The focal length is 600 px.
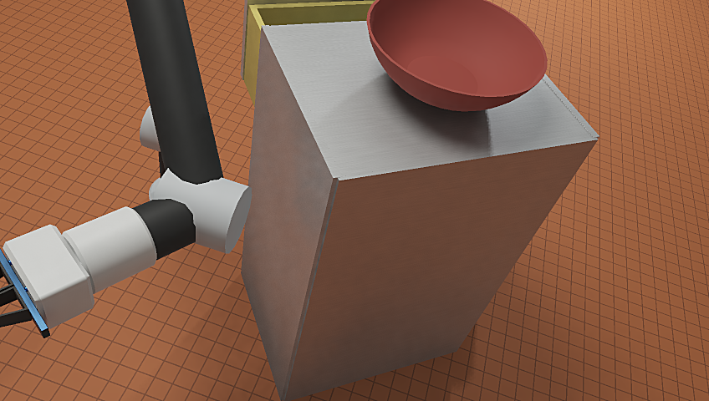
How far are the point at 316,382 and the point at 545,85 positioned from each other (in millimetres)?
506

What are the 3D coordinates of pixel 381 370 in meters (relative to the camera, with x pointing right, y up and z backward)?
(0.042, -0.260, -0.916)

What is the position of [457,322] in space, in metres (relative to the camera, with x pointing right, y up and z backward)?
(0.151, -0.178, -0.879)

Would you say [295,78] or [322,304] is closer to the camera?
[295,78]

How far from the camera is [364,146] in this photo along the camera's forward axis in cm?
55.3

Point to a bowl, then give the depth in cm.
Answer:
[456, 52], 67.3 cm

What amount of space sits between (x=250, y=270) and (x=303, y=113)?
41.6 centimetres

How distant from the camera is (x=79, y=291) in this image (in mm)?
535

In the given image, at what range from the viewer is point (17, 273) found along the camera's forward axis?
0.53 meters

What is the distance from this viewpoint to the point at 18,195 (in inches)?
40.03

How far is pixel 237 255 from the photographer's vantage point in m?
1.02

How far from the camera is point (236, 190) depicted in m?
0.62

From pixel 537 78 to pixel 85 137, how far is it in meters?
0.88

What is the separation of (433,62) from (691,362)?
774 millimetres

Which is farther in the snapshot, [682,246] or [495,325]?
[682,246]

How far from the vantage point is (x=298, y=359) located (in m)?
0.77

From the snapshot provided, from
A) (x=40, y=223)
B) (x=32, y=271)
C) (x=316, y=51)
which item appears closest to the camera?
(x=32, y=271)

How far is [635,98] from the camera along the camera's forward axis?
1580mm
